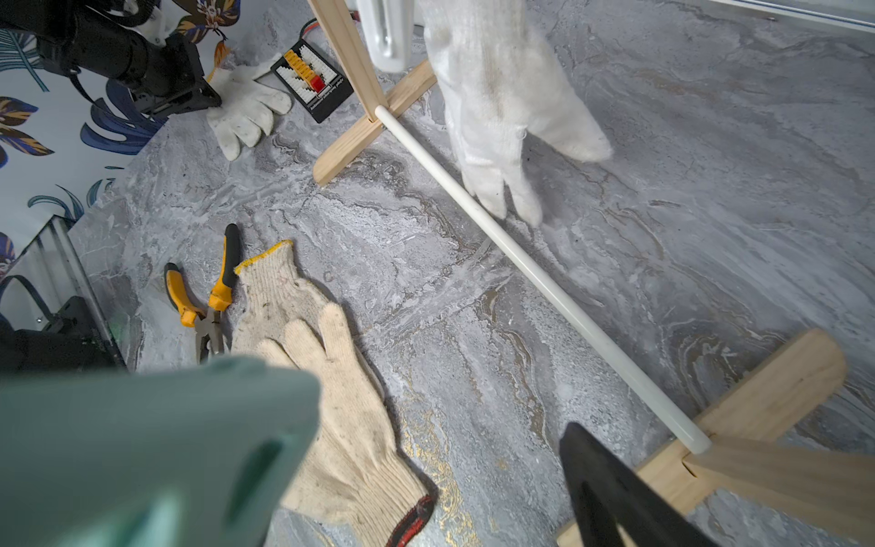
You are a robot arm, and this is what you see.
How much should the claw move across and up or down to aim at the glove at x=506, y=88 (cm)?

Adjust 5.2 cm right and 9.6 cm up.

Approach-axis distance from fingertips to the glove at x=506, y=88, please. (Unit: cm)

The glove at x=506, y=88: 16.5 cm.

